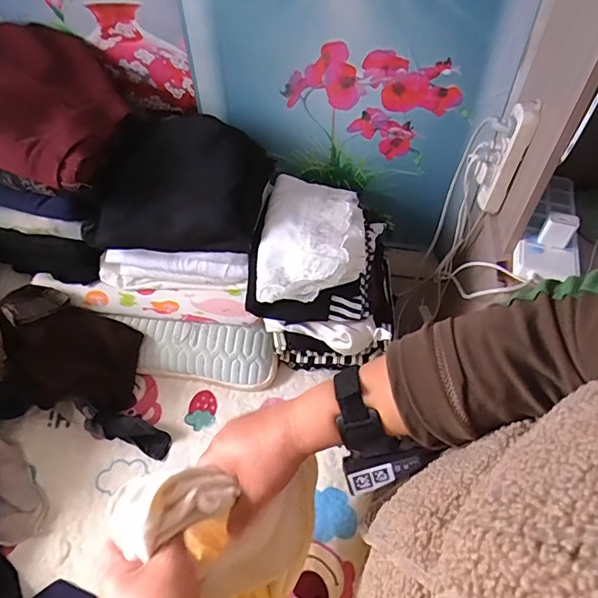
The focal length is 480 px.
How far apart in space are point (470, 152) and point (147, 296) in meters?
0.701

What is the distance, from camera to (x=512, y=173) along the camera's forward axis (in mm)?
852

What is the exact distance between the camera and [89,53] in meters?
0.917

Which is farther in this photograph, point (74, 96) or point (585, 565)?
point (74, 96)

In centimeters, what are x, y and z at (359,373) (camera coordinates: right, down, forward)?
(4.9, 6.1, 39.3)

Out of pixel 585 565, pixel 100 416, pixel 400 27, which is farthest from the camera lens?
pixel 100 416

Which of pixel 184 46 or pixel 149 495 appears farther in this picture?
pixel 184 46

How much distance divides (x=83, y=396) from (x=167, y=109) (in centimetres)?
59.9

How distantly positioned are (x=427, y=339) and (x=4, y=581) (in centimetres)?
82.9

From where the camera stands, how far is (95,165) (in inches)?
33.29

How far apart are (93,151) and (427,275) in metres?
0.822

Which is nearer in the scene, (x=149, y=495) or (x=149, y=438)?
(x=149, y=495)

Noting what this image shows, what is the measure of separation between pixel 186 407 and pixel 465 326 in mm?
761

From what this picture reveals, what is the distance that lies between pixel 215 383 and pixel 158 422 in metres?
0.136

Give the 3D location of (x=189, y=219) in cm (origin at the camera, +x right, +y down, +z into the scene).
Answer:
(-19.5, -14.1, 85.4)

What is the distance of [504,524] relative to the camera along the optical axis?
0.652 feet

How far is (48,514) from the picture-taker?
0.852m

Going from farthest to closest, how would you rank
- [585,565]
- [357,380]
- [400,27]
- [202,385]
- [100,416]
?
[202,385] → [100,416] → [400,27] → [357,380] → [585,565]

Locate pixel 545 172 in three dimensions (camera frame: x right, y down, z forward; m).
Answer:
(0.429, -0.220, 0.837)

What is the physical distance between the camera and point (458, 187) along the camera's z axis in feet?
3.388

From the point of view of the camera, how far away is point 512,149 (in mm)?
819

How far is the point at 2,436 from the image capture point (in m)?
0.920

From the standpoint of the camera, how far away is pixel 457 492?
30.9 cm
